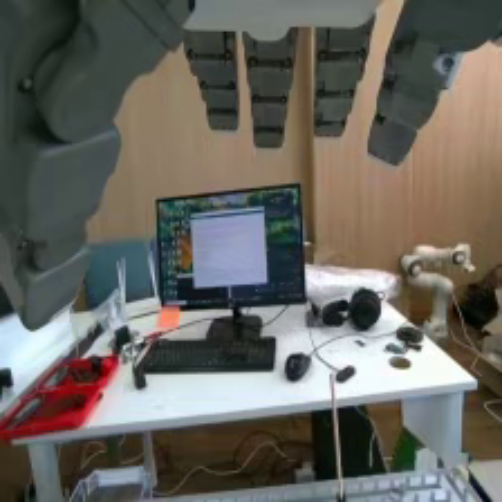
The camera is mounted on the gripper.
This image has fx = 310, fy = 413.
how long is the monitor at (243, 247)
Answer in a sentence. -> The longest side of the monitor at (243, 247) is approximately 532mm.
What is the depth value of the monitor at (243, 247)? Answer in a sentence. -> Relative to the camera, the monitor at (243, 247) sits at a depth of 1116mm.
